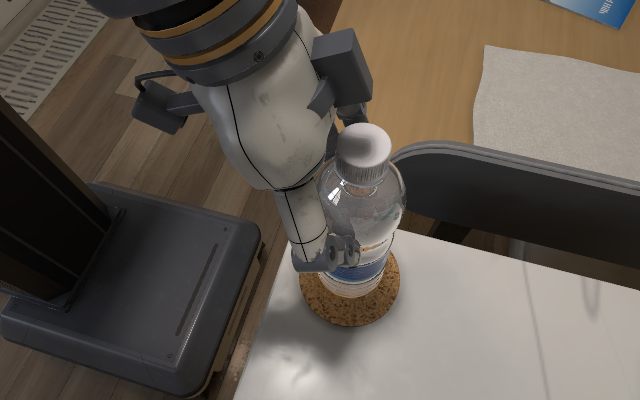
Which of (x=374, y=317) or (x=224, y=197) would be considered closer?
(x=374, y=317)

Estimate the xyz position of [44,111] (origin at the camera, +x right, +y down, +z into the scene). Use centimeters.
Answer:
(-109.6, -35.2, 164.4)

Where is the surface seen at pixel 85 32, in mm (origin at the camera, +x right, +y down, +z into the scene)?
(-1056, -754, 1861)

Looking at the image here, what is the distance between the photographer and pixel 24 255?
2.766 ft

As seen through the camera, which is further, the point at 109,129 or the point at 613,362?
the point at 109,129

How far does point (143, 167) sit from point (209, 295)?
710mm

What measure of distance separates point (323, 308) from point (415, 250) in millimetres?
114

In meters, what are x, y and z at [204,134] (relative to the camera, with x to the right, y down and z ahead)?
(-0.444, -0.252, 1.589)

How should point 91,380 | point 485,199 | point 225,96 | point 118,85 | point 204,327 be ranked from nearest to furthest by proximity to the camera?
1. point 225,96
2. point 485,199
3. point 204,327
4. point 91,380
5. point 118,85

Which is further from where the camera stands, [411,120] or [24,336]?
[24,336]

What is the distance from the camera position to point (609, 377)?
36.9cm

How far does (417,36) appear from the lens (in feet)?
2.49

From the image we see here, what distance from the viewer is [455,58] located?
73.1cm

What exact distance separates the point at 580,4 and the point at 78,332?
50.76 inches

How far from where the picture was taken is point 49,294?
0.98 m

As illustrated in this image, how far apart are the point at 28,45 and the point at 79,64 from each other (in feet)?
0.91

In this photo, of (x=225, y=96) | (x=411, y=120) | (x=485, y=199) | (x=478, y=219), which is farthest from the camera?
(x=411, y=120)

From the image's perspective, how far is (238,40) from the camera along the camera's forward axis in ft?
0.48

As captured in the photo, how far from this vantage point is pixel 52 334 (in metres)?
0.99

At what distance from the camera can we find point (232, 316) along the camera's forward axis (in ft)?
3.62

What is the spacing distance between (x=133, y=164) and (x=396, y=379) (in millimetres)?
1409

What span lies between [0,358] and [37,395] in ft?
0.56

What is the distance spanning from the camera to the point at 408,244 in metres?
0.43
